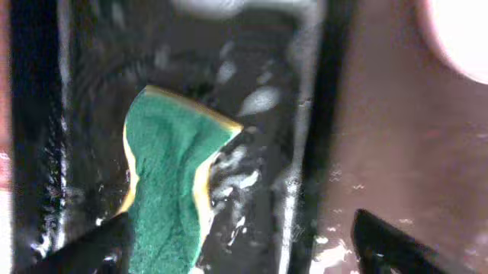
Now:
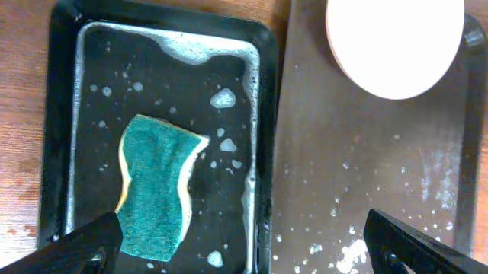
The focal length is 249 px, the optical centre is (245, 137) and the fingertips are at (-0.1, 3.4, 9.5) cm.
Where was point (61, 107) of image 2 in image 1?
[37, 72]
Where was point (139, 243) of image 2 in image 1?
[146, 261]
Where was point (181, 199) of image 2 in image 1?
[197, 204]
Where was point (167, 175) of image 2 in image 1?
[181, 174]
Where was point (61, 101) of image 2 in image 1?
[37, 63]
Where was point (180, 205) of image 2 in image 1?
[196, 212]
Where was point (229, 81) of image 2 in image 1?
[272, 47]
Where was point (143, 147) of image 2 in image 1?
[154, 137]
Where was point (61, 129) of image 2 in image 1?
[39, 99]
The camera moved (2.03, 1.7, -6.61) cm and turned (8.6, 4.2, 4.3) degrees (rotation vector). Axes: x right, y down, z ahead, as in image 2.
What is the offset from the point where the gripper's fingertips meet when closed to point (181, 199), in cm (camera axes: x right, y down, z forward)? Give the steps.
In image 1: (197, 204)
Lens distortion: small
With the camera's turn undone = (197, 204) rotated by (-8.6, -4.2, -4.3) degrees = (182, 252)
Parallax in y = 252 − 199 = 53 px
Pixels from centre = 252 − 137 = 115 px
Depth = (focal length × move down − pixels from centre × move ahead) ÷ parallax = (249 × 1.7 − 115 × (-6.61)) ÷ 53 = (423.3 − (-760.15)) ÷ 53 = 1183.45 ÷ 53 = 22.3 cm
Right of the camera = (x − centre x) × depth ÷ focal length = (181 − 245) × 22.3 ÷ 249 = -5.7 cm
Down from the camera = (y − centre y) × depth ÷ focal length = (199 − 137) × 22.3 ÷ 249 = 5.6 cm
From the fingertips = (right, down, depth) − fingertips = (-5.7, 5.6, 22.3) − (-0.1, 3.4, 9.5) = (-5.6, 2.2, 12.8) cm
Would closing now pinch that exact spot? no
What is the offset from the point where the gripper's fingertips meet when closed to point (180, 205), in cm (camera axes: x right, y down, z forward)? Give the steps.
In image 1: (196, 212)
Lens distortion: small
With the camera's turn undone = (196, 212) rotated by (-8.6, -4.2, -4.3) degrees = (181, 261)
Parallax in y = 261 − 205 = 56 px
Pixels from centre = 261 − 137 = 124 px
Depth = (focal length × move down − pixels from centre × move ahead) ÷ parallax = (249 × 1.7 − 124 × (-6.61)) ÷ 56 = (423.3 − (-819.64)) ÷ 56 = 1242.94 ÷ 56 = 22.2 cm
Right of the camera = (x − centre x) × depth ÷ focal length = (180 − 245) × 22.2 ÷ 249 = -5.8 cm
Down from the camera = (y − centre y) × depth ÷ focal length = (205 − 137) × 22.2 ÷ 249 = 6.1 cm
From the fingertips = (right, down, depth) − fingertips = (-5.8, 6.1, 22.2) − (-0.1, 3.4, 9.5) = (-5.7, 2.7, 12.7) cm
Would closing now pinch that exact spot? no
